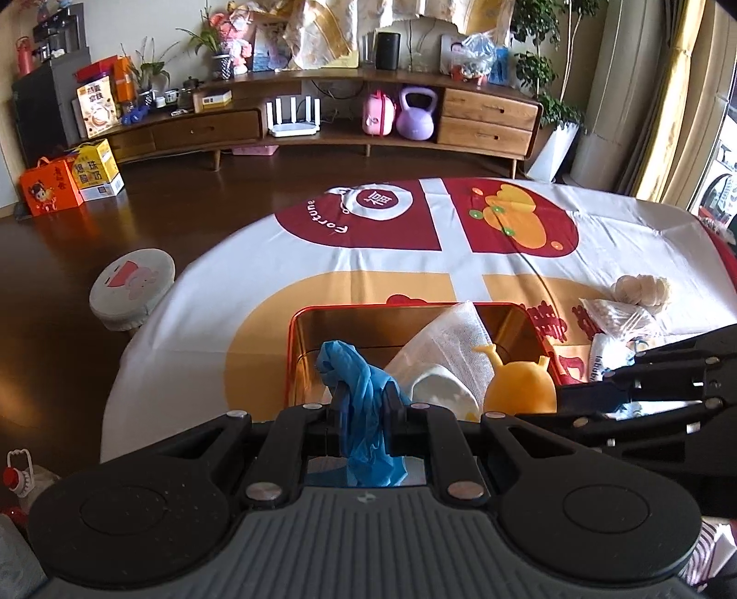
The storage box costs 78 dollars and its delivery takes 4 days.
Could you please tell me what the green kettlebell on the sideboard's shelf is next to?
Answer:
The kettlebell is purple, not green.
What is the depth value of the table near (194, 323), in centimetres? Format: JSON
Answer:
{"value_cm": 31.1}
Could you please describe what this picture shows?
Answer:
A black gripper holds a crumpled blue item over a red-rimmed box on a covered table, with a long wooden sideboard and plants in the room behind.
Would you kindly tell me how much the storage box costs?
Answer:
The storage box costs 78 dollars.
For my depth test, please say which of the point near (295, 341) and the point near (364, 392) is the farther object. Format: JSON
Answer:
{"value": "point near (295, 341)"}
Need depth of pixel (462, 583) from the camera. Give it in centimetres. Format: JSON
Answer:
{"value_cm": 3.7}
